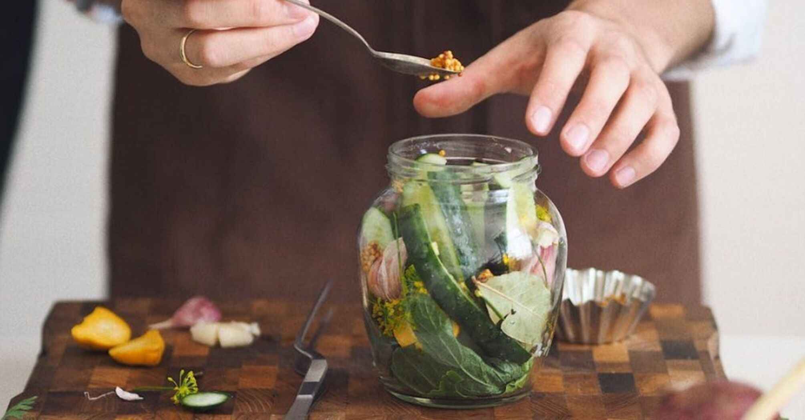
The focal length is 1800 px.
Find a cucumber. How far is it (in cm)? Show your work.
Pixel: (453, 291)
Edge pixels: (398, 218), (513, 361)
Span in the image = √((513 − 398)² + (361 − 218)²) = 184 px
Physical span ≈ 10.1 cm
Distance = focal length × physical span ÷ span in the image = 1800 × 10.1 ÷ 184 = 98.8 cm
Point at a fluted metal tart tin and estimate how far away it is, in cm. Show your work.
Pixel: (601, 305)
Edge pixels: (558, 319), (655, 288)
Span in the image = √((655 − 558)² + (319 − 288)²) = 102 px
Physical span ≈ 6.4 cm
Distance = focal length × physical span ÷ span in the image = 1800 × 6.4 ÷ 102 = 112.9 cm
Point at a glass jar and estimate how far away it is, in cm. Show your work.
Pixel: (459, 272)
Edge pixels: (455, 407), (467, 134)
Span in the image = √((467 − 455)² + (407 − 134)²) = 273 px
Physical span ≈ 15.3 cm
Distance = focal length × physical span ÷ span in the image = 1800 × 15.3 ÷ 273 = 100.9 cm
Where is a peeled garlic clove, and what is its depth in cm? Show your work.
Pixel: (388, 271)
Edge pixels: (380, 297), (399, 238)
Span in the image = √((399 − 380)² + (297 − 238)²) = 62 px
Physical span ≈ 3.5 cm
Distance = focal length × physical span ÷ span in the image = 1800 × 3.5 ÷ 62 = 101.6 cm
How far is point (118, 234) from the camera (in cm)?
146.8
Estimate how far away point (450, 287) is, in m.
0.988
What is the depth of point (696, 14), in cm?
126.9
